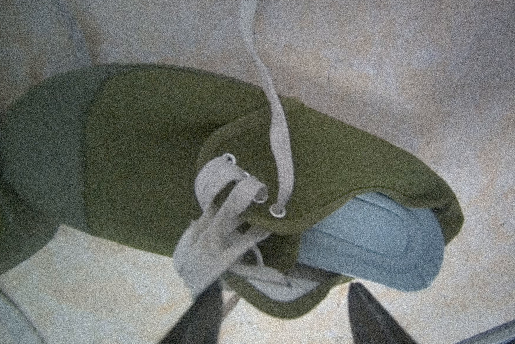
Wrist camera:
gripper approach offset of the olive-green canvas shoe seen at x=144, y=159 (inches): 1.4
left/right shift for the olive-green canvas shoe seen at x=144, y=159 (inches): left by 2.8
